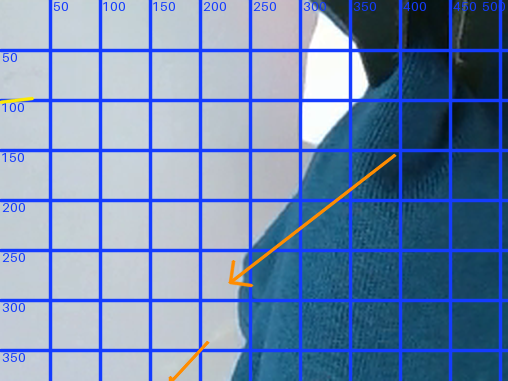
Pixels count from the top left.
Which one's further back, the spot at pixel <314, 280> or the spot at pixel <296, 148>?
the spot at pixel <296, 148>
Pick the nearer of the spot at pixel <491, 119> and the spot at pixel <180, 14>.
the spot at pixel <491, 119>
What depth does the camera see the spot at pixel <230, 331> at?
0.435 metres
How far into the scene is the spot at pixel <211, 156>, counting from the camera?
0.433 metres
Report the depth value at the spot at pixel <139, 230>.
0.403 metres
